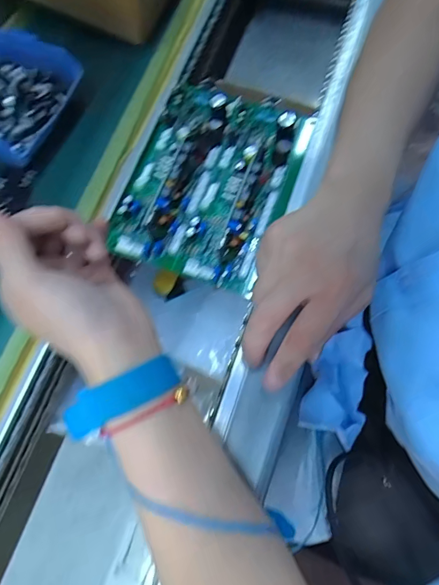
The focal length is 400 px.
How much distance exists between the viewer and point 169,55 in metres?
0.376

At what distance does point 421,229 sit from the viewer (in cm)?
28.4

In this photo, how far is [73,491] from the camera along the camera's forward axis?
36.0 cm

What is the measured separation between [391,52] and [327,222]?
0.155 m

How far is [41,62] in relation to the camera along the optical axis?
0.342 meters

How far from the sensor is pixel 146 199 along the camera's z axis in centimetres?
33.8

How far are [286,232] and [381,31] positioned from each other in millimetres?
207

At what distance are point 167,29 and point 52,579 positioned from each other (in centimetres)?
51.5

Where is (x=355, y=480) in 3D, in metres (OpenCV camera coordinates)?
(0.137, 0.190, 0.399)

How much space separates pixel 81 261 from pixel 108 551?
0.882 ft

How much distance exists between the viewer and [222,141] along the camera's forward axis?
1.144 feet

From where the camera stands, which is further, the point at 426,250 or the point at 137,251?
the point at 137,251

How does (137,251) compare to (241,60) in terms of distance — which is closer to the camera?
(137,251)

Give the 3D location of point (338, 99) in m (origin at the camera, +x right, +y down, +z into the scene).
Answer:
(0.107, -0.174, 0.362)

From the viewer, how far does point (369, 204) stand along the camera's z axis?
273 mm

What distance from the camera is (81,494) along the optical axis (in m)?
0.360

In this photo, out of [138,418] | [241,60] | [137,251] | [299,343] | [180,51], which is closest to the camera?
[138,418]

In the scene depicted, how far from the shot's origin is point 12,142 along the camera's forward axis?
0.345 metres

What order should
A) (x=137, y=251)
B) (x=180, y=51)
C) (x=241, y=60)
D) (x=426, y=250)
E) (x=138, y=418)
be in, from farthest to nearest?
(x=241, y=60) → (x=180, y=51) → (x=137, y=251) → (x=426, y=250) → (x=138, y=418)

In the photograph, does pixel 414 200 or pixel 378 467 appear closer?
pixel 414 200

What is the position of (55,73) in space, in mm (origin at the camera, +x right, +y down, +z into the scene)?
(-142, -190, 346)

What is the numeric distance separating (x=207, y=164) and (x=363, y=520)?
0.369 m

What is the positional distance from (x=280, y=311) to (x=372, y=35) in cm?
25.9
